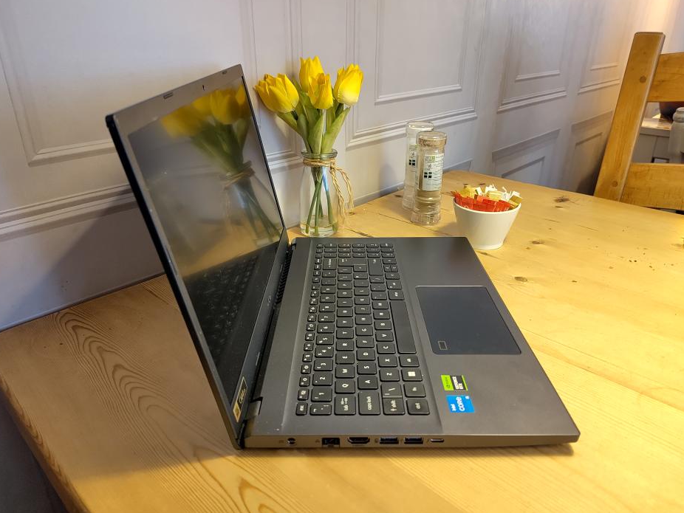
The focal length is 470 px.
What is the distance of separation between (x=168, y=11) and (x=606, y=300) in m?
0.77

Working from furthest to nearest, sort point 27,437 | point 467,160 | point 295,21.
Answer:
point 467,160 > point 295,21 > point 27,437

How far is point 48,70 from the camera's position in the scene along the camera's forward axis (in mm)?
592

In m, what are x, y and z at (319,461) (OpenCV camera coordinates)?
(-0.02, 0.19, 0.44)

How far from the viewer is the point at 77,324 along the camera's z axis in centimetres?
65

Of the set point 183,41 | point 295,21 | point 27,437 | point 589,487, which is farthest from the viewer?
point 295,21

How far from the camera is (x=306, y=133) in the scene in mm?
858

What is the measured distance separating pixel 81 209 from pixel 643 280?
33.6 inches

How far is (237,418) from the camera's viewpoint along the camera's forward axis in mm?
438

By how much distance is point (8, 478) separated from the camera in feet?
2.27

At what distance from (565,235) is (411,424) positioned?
2.08 feet

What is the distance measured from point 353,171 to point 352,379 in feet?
2.23

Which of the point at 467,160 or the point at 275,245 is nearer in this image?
the point at 275,245

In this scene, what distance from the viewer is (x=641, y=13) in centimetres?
210

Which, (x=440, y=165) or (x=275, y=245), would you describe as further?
(x=440, y=165)

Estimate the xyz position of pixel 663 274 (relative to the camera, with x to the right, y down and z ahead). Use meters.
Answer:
(0.53, 0.03, 0.77)

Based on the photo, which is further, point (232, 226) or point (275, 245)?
point (275, 245)

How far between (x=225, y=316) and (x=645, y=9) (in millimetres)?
2512

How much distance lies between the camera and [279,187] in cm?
94

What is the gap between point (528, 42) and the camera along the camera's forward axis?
152cm

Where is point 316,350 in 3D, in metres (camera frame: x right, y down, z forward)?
(-0.03, 0.11, 0.54)

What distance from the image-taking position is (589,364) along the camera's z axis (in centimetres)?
56

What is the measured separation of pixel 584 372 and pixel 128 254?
653mm
